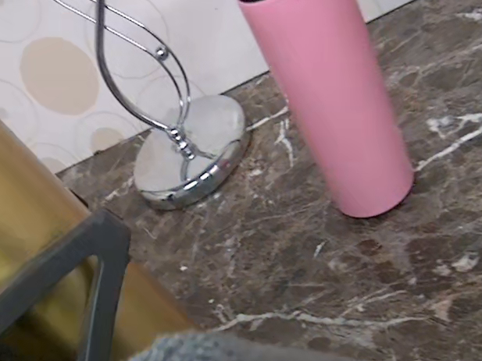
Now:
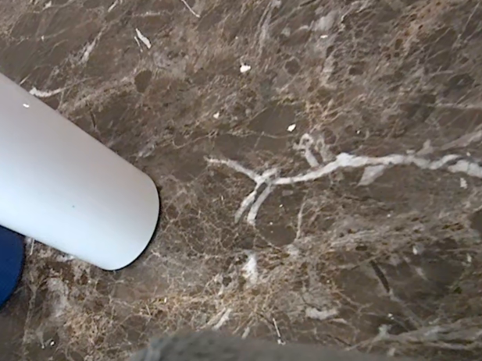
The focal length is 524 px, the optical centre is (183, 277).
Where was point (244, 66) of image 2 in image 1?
[183, 267]
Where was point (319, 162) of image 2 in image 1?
[227, 320]
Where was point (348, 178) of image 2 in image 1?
[243, 327]
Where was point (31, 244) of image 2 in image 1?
out of view
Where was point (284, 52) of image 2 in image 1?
[207, 258]
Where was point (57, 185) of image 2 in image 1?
hidden
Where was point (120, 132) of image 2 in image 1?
hidden
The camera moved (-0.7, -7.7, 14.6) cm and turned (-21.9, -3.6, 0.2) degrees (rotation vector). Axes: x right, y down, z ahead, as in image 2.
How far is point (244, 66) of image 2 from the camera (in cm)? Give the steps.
Match in image 1: (183, 267)
Lens distortion: small, but non-square pixels can throw off triangulation
Estimated depth ≈ 32.0 cm
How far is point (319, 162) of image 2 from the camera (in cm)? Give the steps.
Match in image 1: (227, 320)
Lens distortion: small, but non-square pixels can throw off triangulation
Estimated depth ≈ 27.4 cm
